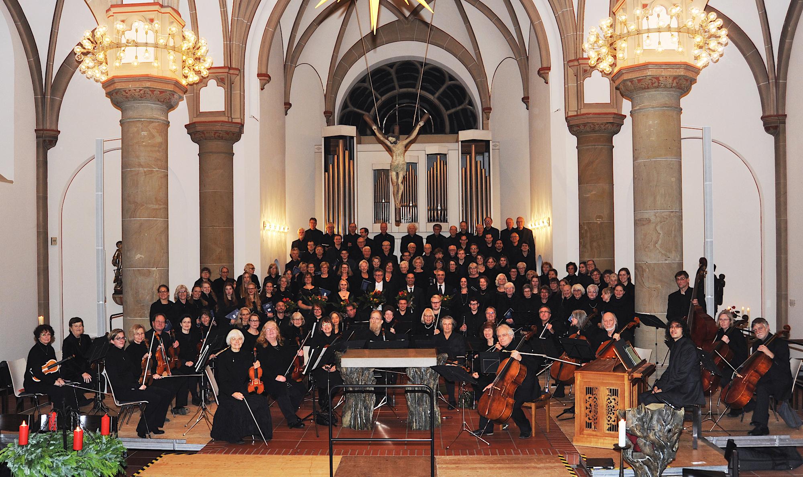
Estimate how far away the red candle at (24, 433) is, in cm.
427.7
